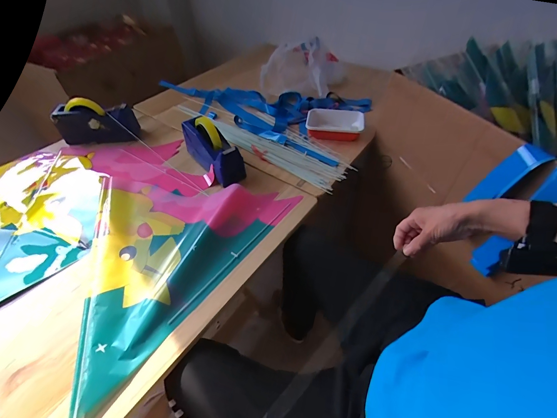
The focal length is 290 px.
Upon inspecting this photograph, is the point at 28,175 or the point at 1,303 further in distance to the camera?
the point at 28,175

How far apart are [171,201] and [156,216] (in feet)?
0.176

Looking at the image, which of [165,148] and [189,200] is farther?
[165,148]

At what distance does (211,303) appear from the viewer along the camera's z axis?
1.727 feet

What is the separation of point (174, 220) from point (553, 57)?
967mm

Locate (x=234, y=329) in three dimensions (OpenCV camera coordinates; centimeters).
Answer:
(-15.0, 41.0, 97.8)

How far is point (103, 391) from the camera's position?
0.424 m

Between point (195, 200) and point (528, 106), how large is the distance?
0.798 m

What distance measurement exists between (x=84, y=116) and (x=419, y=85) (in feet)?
2.996

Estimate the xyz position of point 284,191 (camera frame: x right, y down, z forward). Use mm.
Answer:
(16, -43, 725)

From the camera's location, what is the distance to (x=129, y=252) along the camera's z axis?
1.968 feet

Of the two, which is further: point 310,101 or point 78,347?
point 310,101

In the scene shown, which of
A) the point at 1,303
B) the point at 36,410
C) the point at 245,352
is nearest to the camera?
the point at 36,410

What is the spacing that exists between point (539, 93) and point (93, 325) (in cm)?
102.6

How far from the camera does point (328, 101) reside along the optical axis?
99.9 cm

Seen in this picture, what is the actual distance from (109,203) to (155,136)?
324mm

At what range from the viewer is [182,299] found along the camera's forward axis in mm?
525

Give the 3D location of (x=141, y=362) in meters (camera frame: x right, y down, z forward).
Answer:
(-0.217, 0.243, 0.456)

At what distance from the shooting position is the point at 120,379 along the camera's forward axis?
0.437m

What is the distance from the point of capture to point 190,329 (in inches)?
19.43

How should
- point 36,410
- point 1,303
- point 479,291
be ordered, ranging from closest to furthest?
1. point 36,410
2. point 1,303
3. point 479,291

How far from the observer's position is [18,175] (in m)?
0.781

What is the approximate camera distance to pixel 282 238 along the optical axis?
2.017 feet
